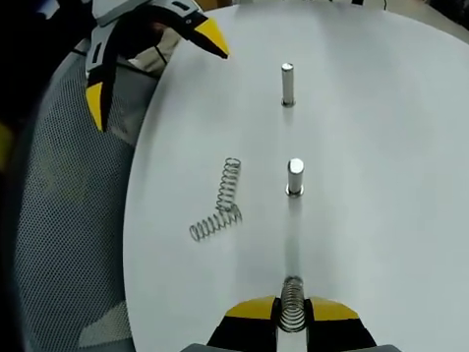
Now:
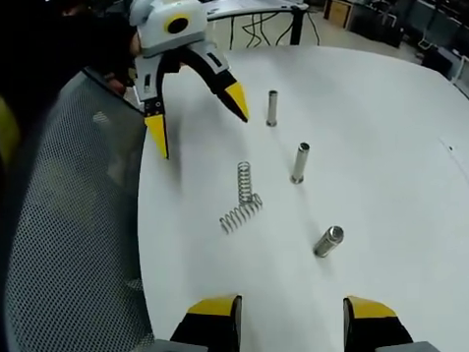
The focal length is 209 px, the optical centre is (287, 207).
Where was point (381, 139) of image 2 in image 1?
[429, 151]
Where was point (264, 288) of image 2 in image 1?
[222, 309]
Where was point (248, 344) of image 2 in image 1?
hidden
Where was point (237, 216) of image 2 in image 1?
[210, 226]
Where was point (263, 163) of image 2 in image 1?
[260, 160]
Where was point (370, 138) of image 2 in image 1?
[415, 146]
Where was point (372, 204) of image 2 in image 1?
[382, 245]
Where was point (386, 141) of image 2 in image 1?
[436, 155]
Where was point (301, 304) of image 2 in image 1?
hidden
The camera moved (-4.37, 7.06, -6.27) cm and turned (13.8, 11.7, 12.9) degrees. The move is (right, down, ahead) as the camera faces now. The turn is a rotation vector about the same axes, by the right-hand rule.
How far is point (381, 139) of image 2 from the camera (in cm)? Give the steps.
Match in image 1: (429, 151)
Lens distortion: too large to triangulate
Depth by eye ≈ 32.0 cm
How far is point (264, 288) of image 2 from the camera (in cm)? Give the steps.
Match in image 1: (222, 309)
Lens distortion: too large to triangulate
Depth by eye ≈ 19.6 cm
